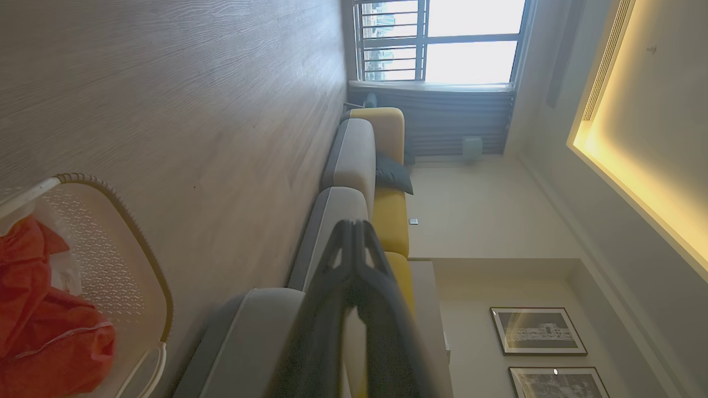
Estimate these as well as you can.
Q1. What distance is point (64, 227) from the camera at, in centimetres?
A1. 40.5 cm.

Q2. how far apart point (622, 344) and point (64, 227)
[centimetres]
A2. 328.9 cm.

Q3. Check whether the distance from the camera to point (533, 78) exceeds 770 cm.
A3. Nope.

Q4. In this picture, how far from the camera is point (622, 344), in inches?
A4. 88.5 in.

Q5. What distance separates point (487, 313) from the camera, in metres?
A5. 2.610 m.

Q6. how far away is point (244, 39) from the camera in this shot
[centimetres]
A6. 106.7 cm.

